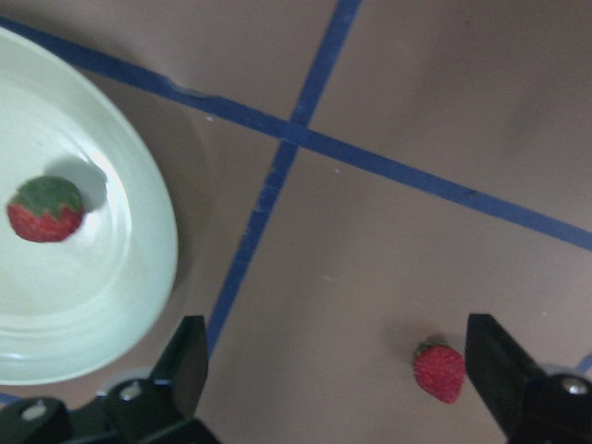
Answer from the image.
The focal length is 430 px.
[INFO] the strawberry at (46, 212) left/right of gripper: left
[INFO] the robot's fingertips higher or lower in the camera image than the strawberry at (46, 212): lower
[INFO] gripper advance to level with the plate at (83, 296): 7.5 cm
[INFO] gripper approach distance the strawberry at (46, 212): 3.8 cm
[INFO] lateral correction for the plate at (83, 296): left
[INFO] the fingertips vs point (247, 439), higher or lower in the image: higher
